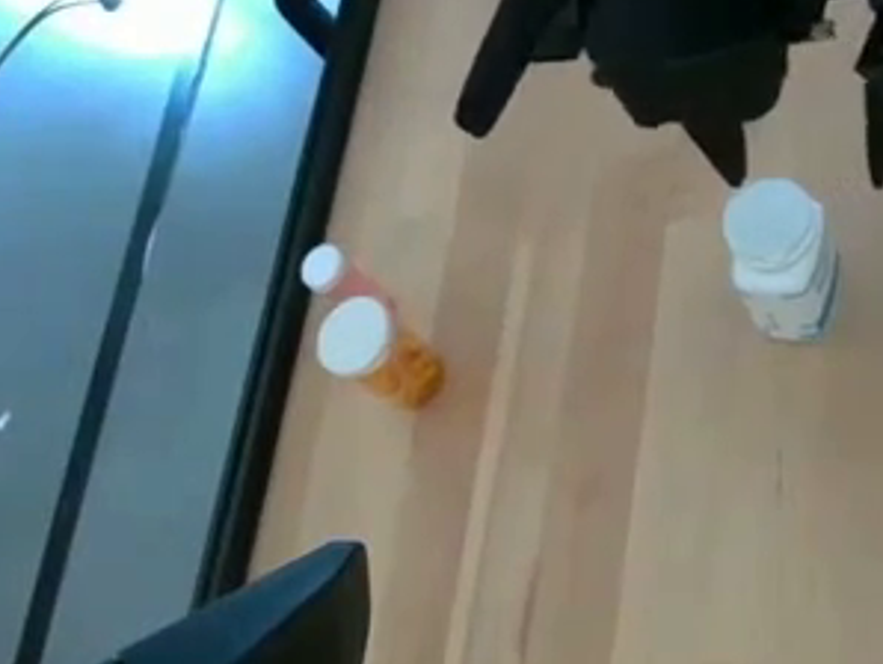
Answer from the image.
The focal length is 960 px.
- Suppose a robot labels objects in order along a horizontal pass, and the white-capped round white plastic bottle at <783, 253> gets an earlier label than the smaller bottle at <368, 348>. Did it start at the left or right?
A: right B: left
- A
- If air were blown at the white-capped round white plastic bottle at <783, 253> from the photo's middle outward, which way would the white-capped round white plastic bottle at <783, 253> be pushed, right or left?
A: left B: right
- B
